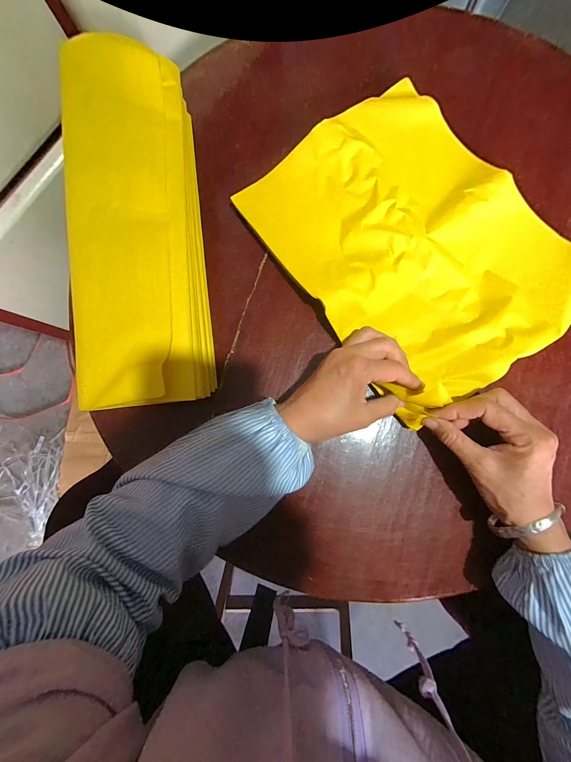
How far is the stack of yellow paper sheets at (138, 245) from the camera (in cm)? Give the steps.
Edges: (114, 33), (147, 405)
Physical size: about 39.4 cm
Apparent size = sqrt((147 - 114)^2 + (405 - 33)^2) = 373 px
Focal length: about 280 px
Distance = focal length * physical size / apparent size = 280 * 39.4 / 373 = 29.6 cm
